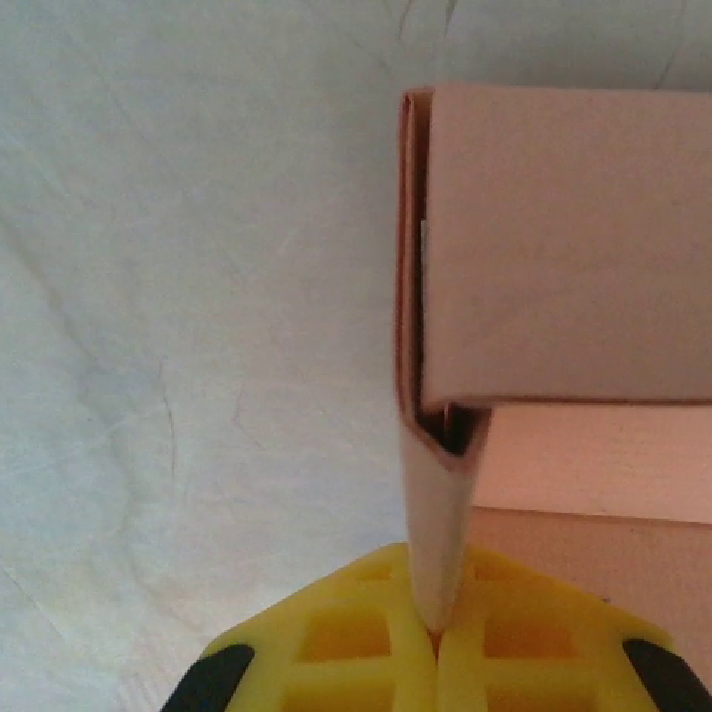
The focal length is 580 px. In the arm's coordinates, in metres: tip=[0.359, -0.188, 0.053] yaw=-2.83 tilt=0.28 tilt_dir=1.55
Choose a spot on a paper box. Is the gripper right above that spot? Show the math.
Paper box: pixel (662, 239)
Spot straight below the gripper: (449, 422)
Offset right in the image ≈ 0.021 m
Offset up in the image ≈ 0.061 m
Image right, in the arm's axes = (cos(yaw), sin(yaw)) = (cos(-2.83), sin(-2.83)) = (-0.952, -0.307)
Image up, in the arm's axes = (-sin(yaw), cos(yaw)) = (0.307, -0.952)
Move = offset right × image right + offset up × image up = 0.021 × (-0.952, -0.307) + 0.061 × (0.307, -0.952) = (-0.001, -0.065) m
Goal = tip + move = (0.359, -0.188) + (-0.001, -0.065) = (0.358, -0.253) m
Length of the move = √((-0.001)² + (-0.065)²) = 0.065 m
Lined up (within 0.02 m)? 0.065 ≥ 0.02, so no
